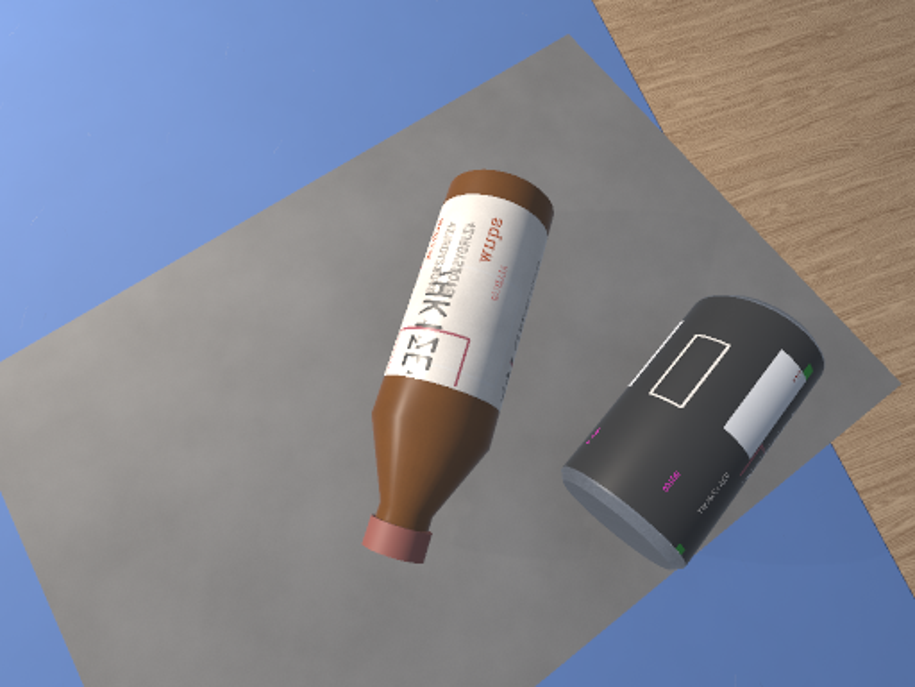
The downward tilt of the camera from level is 74 degrees.
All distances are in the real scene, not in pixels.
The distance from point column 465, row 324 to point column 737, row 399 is 0.12 m.
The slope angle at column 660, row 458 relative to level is 16 degrees.
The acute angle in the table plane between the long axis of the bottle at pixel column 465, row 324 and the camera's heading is 17 degrees.
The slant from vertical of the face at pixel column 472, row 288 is 87 degrees.
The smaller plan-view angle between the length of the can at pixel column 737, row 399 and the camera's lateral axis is 48 degrees.
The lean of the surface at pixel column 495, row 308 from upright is 61 degrees.
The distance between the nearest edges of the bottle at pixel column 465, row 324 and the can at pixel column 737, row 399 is 0.04 m.
